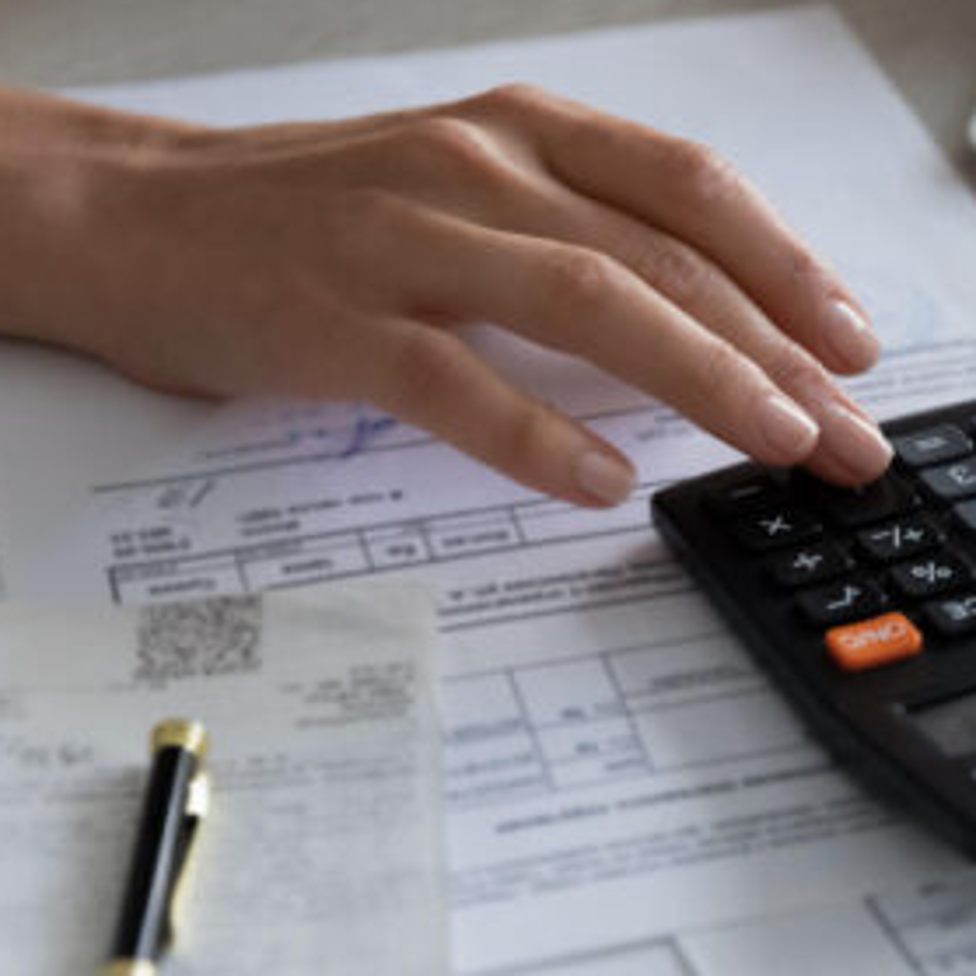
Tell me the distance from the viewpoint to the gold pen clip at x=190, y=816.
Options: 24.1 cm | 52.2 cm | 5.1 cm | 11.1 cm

52.2 cm

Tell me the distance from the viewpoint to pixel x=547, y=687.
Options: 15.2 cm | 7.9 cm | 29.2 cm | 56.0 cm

56.0 cm

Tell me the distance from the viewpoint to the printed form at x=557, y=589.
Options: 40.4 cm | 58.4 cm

58.4 cm

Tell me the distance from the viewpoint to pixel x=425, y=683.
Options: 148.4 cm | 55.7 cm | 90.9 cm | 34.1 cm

55.7 cm

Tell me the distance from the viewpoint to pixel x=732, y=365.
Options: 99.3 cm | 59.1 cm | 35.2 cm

59.1 cm

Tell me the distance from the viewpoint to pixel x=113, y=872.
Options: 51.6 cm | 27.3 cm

51.6 cm

